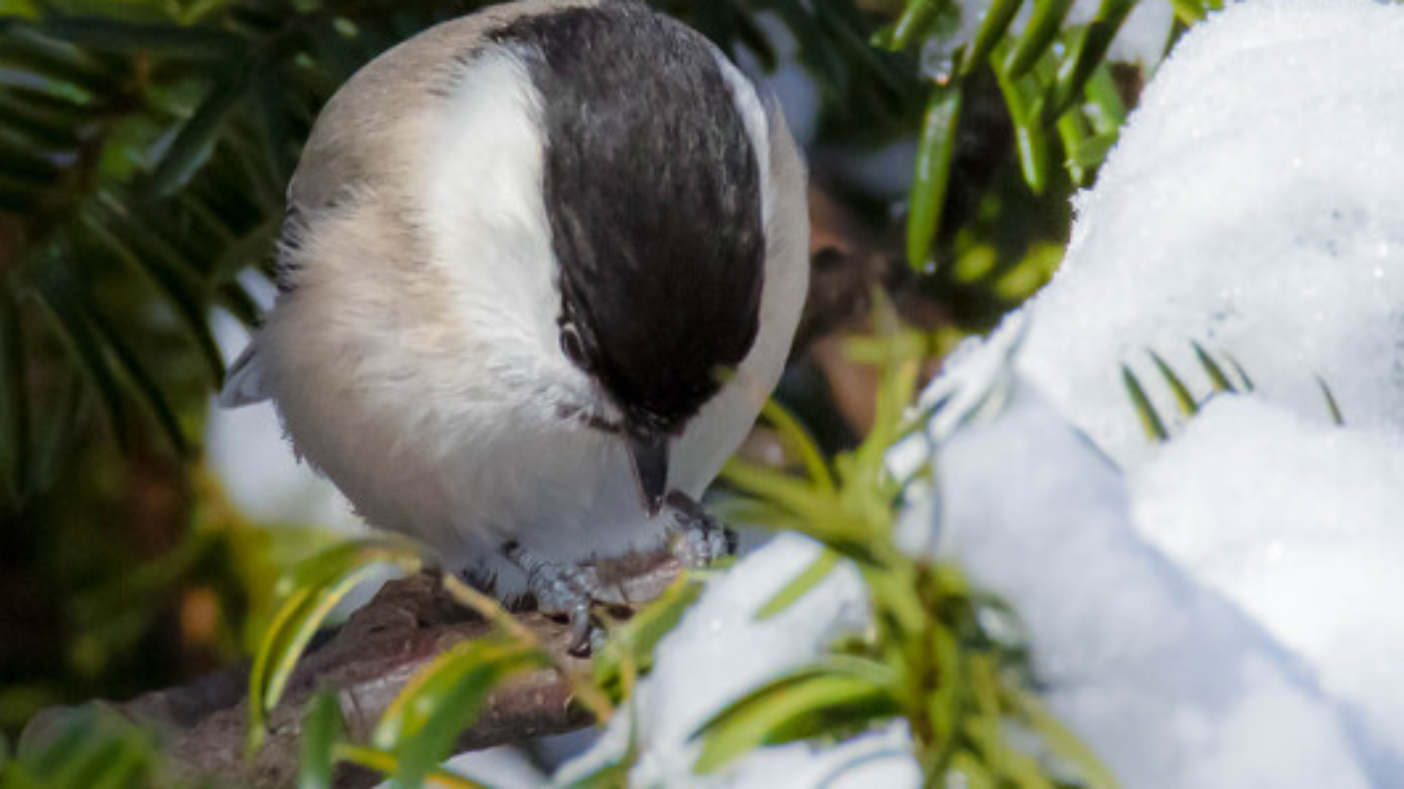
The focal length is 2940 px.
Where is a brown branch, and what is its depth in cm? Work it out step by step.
Location: (377, 684)
Edges: (30, 734), (676, 575)
Size in the image = sqrt((676 - 30)^2 + (734 - 575)^2) = 665 px
Actual size: about 6.1 cm
Depth = focal length * actual size / size in the image = 2940 * 6.1 / 665 = 27.0 cm
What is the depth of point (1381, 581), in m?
0.170
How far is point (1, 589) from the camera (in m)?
0.367
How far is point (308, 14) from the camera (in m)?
0.269
